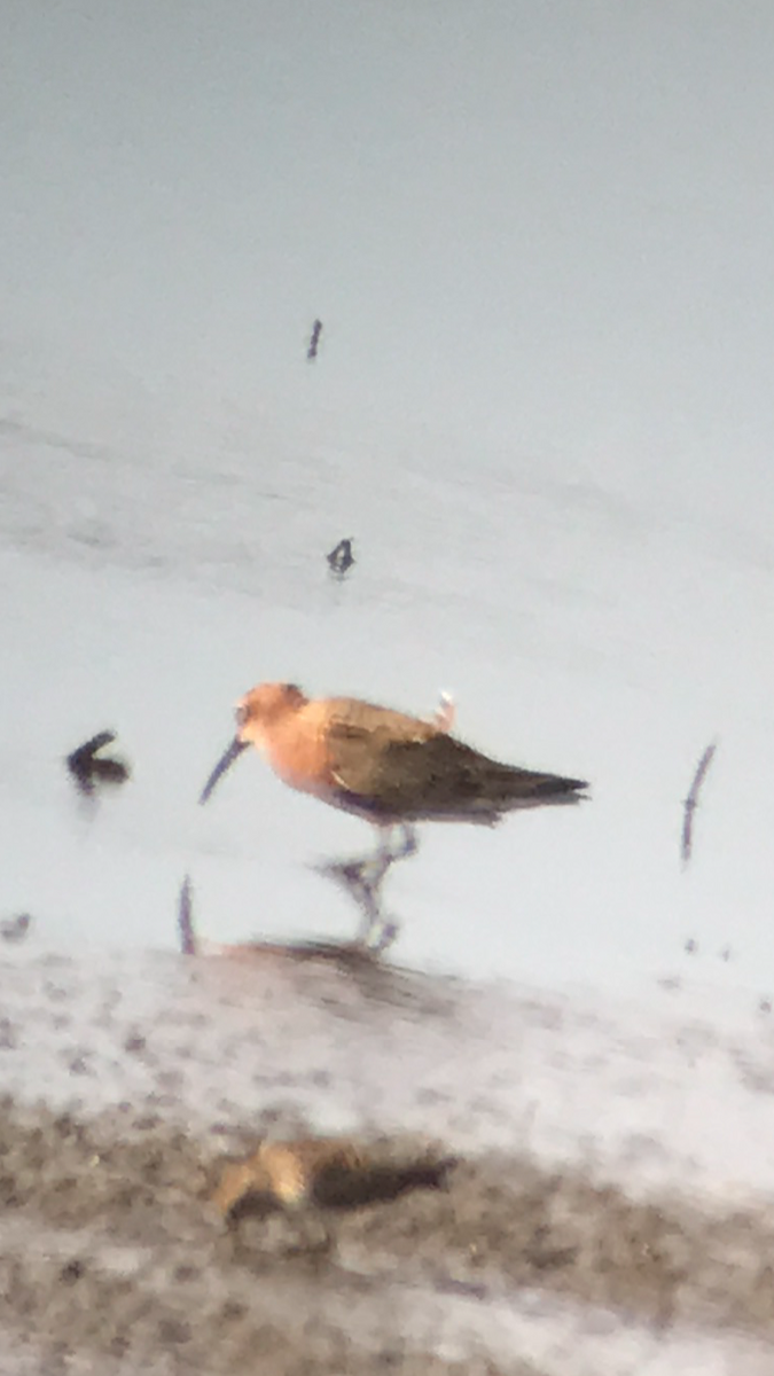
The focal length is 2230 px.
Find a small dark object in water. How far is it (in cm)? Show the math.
Pixel: (694, 799)
Opposite edges: (683, 862), (713, 741)
Span in the image = sqrt((713 - 683)**2 + (862 - 741)**2) = 125 px
Physical span ~ 6.2 cm
Depth = focal length * physical span / span in the image = 2230 * 6.2 / 125 = 110.6 cm
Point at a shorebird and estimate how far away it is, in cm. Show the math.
Pixel: (382, 776)
Opposite edges: (235, 735), (577, 800)
Span in the image = sqrt((577 - 235)**2 + (800 - 735)**2) = 348 px
Physical span ~ 17.1 cm
Depth = focal length * physical span / span in the image = 2230 * 17.1 / 348 = 109.6 cm
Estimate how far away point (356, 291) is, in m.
1.14
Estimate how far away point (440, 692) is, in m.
1.11
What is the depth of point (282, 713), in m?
1.10
